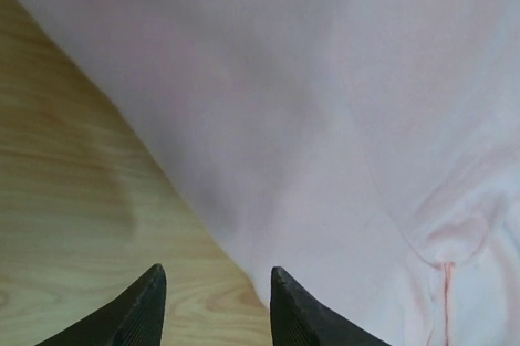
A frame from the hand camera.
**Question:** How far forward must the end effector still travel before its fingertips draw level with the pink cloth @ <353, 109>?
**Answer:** Something like 53 millimetres.

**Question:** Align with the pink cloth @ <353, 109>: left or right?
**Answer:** I'm going with right.

